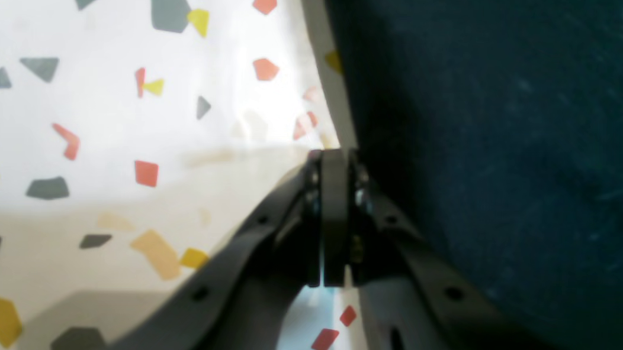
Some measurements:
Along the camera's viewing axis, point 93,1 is 11 centimeters out.
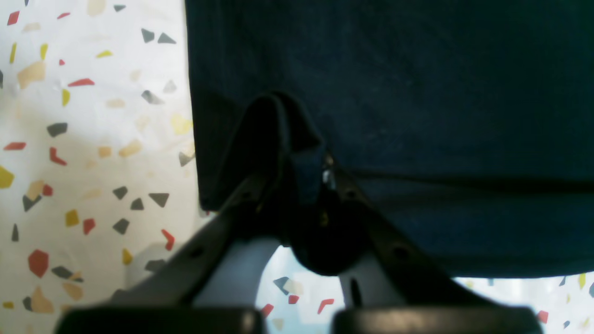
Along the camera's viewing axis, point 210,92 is 14 centimeters out.
